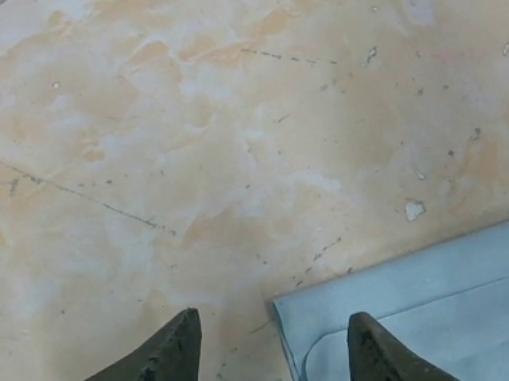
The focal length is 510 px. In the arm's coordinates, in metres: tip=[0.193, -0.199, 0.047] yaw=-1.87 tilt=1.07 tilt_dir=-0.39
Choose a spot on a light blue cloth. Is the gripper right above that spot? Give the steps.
Light blue cloth: at (505, 305)
Where the gripper would land: (260, 332)
Error right in the picture ≈ 0.096 m
Error up in the picture ≈ 0.011 m
Picture right, in the arm's axes = (cos(yaw), sin(yaw)) = (cos(-1.87), sin(-1.87)) = (-0.295, -0.956)
Picture up, in the arm's axes = (-sin(yaw), cos(yaw)) = (0.956, -0.295)
Move = error right · picture right + error up · picture up = 0.096 · (-0.295, -0.956) + 0.011 · (0.956, -0.295) = (-0.018, -0.095) m
New position = tip + move = (0.193, -0.199) + (-0.018, -0.095) = (0.175, -0.294) m
Distance to move = √((-0.018)² + (-0.095)²) = 0.097 m
Lined up (within 0.02 m)? 0.097 ≥ 0.02, so no
